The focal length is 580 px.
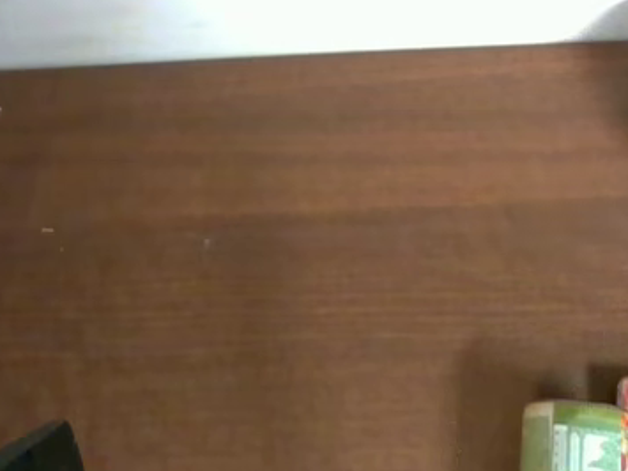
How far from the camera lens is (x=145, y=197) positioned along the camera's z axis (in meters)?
0.468

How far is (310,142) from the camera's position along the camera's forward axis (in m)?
0.472

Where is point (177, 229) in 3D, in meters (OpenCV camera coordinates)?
(-0.104, -0.005, 0.455)

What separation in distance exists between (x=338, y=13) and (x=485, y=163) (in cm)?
16.7

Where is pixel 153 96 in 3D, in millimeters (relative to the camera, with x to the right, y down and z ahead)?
(-135, -117, 503)

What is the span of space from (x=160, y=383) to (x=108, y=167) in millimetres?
183

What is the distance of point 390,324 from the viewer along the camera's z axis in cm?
41.1

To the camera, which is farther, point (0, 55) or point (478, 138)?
point (0, 55)

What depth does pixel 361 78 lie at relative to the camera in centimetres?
48.9

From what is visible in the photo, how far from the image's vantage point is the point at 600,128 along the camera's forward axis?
45.1 centimetres

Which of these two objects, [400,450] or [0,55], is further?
[0,55]

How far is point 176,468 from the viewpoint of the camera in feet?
1.281

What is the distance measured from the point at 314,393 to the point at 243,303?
0.084 meters

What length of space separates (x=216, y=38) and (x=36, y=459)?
449mm

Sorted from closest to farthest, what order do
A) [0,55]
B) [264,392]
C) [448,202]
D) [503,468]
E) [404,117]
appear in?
1. [503,468]
2. [264,392]
3. [448,202]
4. [404,117]
5. [0,55]

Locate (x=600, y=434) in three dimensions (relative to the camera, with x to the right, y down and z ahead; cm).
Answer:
(16.2, 11.3, 30.8)

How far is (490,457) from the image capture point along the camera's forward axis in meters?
0.371

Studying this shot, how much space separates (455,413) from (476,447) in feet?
0.084

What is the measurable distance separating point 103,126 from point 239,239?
0.520ft

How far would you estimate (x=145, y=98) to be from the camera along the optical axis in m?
0.503

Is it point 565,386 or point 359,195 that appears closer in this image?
point 565,386

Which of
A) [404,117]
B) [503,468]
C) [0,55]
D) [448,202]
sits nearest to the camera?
[503,468]

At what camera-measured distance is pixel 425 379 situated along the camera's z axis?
0.394 meters
